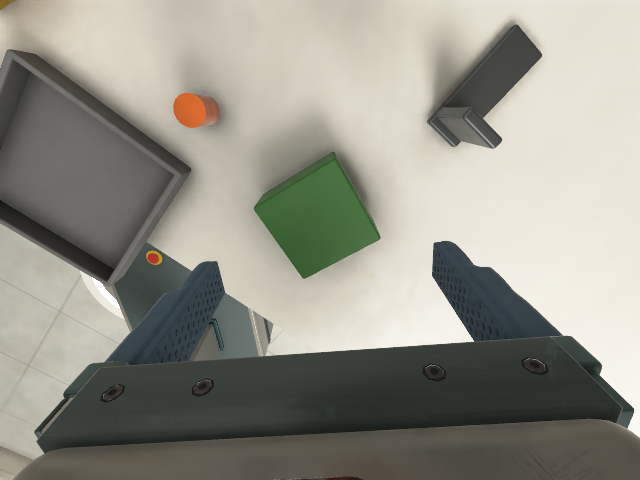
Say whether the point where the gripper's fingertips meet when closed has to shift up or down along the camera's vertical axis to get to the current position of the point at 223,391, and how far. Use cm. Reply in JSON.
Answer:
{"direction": "down", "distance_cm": 1.8}

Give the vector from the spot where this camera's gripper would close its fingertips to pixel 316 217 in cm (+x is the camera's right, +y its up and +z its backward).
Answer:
(-0.5, 3.1, -6.4)

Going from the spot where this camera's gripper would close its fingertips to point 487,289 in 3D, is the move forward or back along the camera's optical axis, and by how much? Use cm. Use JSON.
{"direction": "back", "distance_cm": 5.0}

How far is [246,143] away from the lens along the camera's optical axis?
24.6cm

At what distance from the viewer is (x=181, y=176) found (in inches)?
9.30

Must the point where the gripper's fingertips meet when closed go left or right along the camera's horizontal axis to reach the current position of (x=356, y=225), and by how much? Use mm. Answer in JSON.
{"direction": "right", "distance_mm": 24}

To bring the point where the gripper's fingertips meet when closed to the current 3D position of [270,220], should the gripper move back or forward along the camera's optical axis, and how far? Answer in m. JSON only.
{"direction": "forward", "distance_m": 0.065}

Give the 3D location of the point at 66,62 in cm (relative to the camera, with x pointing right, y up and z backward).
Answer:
(-18.4, 12.9, -22.5)

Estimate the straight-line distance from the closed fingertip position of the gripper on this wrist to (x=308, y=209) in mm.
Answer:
72

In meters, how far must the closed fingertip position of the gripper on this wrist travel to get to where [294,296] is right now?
0.146

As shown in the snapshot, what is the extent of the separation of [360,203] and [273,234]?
0.224ft

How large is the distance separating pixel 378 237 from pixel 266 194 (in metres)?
0.094

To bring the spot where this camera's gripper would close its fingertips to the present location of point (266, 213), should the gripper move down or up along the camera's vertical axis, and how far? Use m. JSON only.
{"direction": "up", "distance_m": 0.034}

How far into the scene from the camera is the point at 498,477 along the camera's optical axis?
0.152ft

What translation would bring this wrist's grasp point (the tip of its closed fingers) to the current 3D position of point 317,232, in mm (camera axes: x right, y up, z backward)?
(-5, 20, -68)

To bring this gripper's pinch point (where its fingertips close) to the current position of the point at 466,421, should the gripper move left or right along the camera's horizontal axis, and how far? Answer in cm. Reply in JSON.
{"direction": "right", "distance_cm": 2.4}

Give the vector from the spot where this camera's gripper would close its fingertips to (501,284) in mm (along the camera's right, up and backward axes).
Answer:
(65, -2, 48)

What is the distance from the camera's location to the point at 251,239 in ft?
0.912

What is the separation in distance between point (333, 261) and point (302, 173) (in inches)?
2.80

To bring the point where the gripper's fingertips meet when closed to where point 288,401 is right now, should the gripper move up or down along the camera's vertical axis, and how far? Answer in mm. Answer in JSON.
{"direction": "down", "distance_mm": 18}
